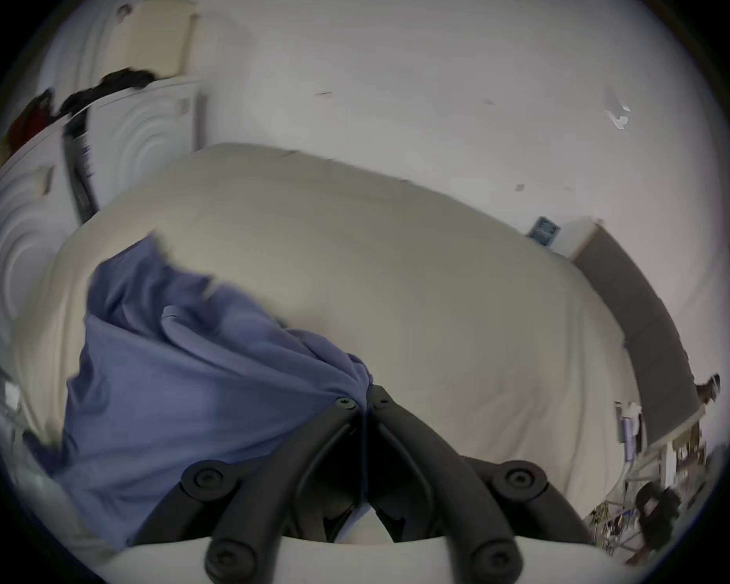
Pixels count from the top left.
**Work out how far the surface at (344,145) is from the camera's viewpoint. Measure in cm.**
79.8

**The surface at (236,131): how much farther than the surface at (366,328)? Measure in cm.**
40.3

**Order the surface at (451,123) and the surface at (280,227) by distance to the camera: which is closest?**
surface at (280,227)

**Checking: how far is the surface at (247,238) from my camera right now? Measure in cm.**
40.4

**distance from camera to the surface at (491,286)? Measure in cm.**
53.6

**Say how far the surface at (247,238) is from the surface at (451,123). Measure in cm.**
80.3

